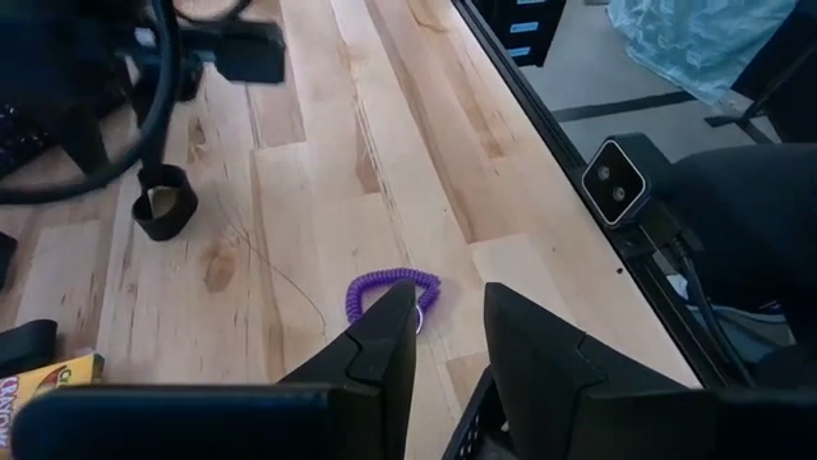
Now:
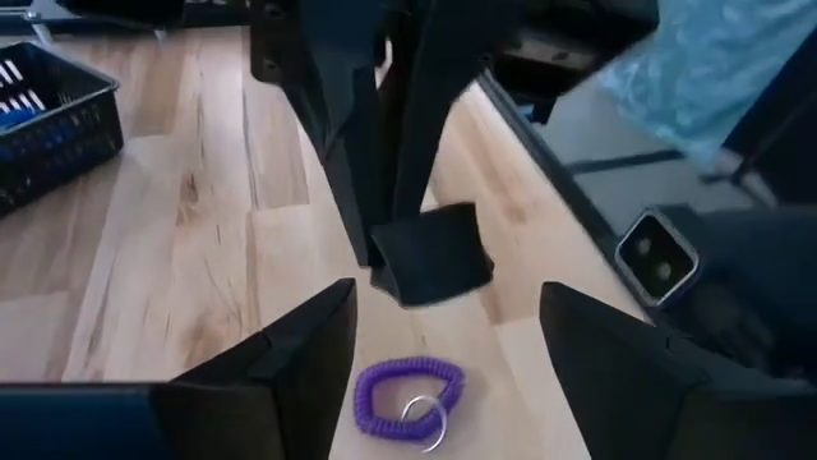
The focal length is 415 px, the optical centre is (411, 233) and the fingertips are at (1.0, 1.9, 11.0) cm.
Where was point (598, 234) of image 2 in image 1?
[570, 167]
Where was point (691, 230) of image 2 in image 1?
[644, 156]
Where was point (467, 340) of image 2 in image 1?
[445, 256]
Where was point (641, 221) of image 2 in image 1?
[603, 149]
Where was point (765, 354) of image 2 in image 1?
[694, 259]
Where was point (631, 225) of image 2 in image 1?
[595, 154]
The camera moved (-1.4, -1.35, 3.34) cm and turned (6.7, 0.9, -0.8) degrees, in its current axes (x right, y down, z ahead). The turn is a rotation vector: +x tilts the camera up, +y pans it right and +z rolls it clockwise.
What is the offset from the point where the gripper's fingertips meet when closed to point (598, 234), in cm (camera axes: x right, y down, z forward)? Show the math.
In image 1: (570, 167)
Lens distortion: small
Corrected for the turn = (570, 167) rotated by (-6.7, -0.9, 0.8) degrees = (561, 218)
Parallax in x = 561 − 598 = -37 px
Pixels from centre = 561 − 411 = 150 px
Depth = (focal length × move right − pixels from centre × move ahead) / parallax = (415 × (-1.4) − 150 × 3.34) / (-37) = (-581 − 501) / (-37) = -1082 / (-37) = 29.2 cm
Right of the camera = (x − centre x) × depth / focal length = (598 − 411) × 29.2 / 415 = 13.2 cm
Down from the camera = (y − centre y) × depth / focal length = (234 − 233) × 29.2 / 415 = 0.1 cm
Offset = (right, down, depth) − fingertips = (13.2, 0.1, 29.2) − (1.0, 1.9, 11.0) = (12.2, -1.8, 18.2) cm
Would the fingertips close on that exact spot? no
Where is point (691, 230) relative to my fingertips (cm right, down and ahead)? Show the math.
In image 1: (644, 156)
Lens distortion: small
Corrected for the turn = (644, 156) rotated by (-6.7, -0.9, 0.8) degrees = (633, 209)
Parallax in x = 633 − 691 = -58 px
Pixels from centre = 633 − 411 = 222 px
Depth = (focal length × move right − pixels from centre × move ahead) / parallax = (415 × (-1.4) − 222 × 3.34) / (-58) = (-581 − 741.48) / (-58) = -1322.48 / (-58) = 22.8 cm
Right of the camera ≈ 15.6 cm
Down from the camera ≈ -0.1 cm
Offset = (right, down, depth) − fingertips = (15.6, -0.1, 22.8) − (1.0, 1.9, 11.0) = (14.6, -2.0, 11.8) cm
Would the fingertips close on that exact spot? no
